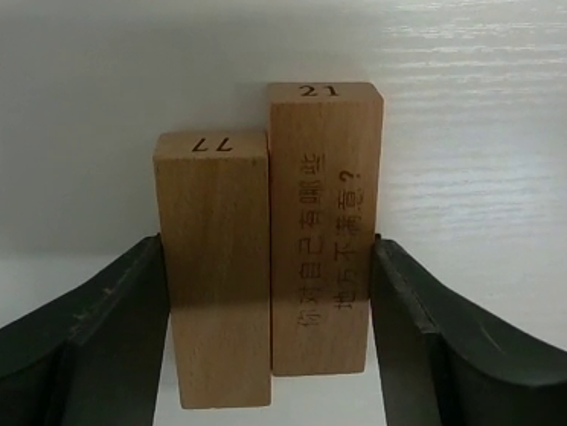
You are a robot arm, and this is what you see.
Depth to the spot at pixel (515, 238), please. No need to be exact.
0.16 metres

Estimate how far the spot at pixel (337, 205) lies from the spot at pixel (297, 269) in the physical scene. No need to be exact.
0.02 metres

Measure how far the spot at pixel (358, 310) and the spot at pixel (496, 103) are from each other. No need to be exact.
0.06 metres

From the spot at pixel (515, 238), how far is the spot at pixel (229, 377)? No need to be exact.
0.08 metres

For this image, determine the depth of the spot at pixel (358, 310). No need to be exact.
0.15 metres

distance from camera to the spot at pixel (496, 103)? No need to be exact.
0.14 metres

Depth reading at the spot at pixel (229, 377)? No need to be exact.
0.16 metres

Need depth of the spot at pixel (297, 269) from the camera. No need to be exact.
0.14 metres

